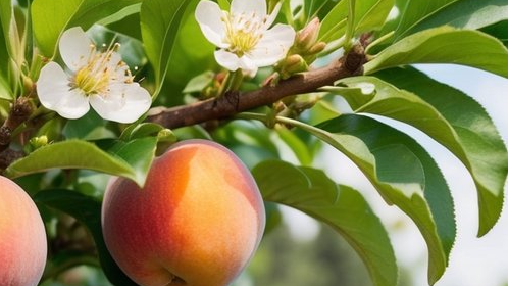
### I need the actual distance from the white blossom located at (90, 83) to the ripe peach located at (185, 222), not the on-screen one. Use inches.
2.8 inches

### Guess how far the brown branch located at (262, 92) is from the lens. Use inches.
29.3 inches

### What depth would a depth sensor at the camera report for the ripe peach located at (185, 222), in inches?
28.1 inches

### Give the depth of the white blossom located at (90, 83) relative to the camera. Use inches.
28.2 inches

